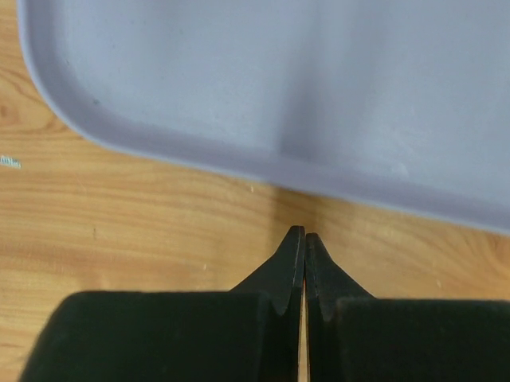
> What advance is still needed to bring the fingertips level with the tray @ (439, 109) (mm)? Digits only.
30
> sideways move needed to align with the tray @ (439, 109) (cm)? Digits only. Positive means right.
5.2
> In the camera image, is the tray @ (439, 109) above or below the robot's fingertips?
above
